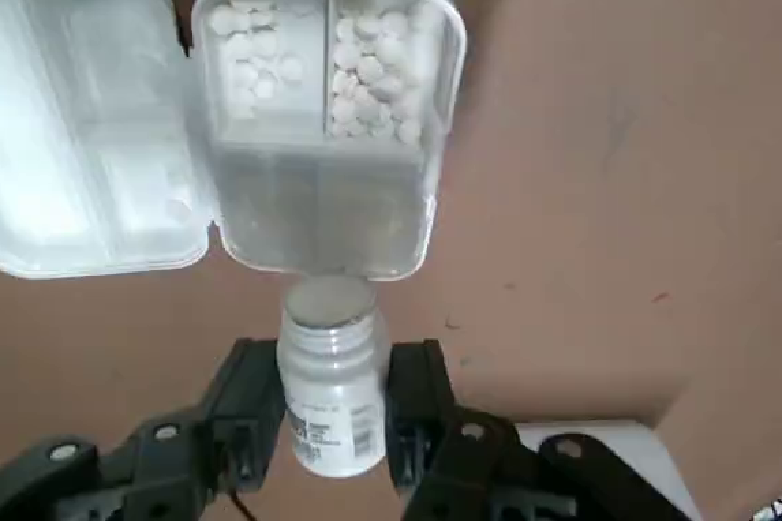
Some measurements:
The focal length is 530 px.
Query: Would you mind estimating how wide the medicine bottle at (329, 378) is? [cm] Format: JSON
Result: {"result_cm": 2.6}
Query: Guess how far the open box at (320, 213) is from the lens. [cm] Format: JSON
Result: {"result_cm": 18.4}
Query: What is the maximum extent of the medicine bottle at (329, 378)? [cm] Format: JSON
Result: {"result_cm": 5.3}
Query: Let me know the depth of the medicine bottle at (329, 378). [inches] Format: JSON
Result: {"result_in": 4.8}
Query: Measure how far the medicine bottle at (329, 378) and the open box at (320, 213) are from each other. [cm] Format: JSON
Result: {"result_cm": 7.4}
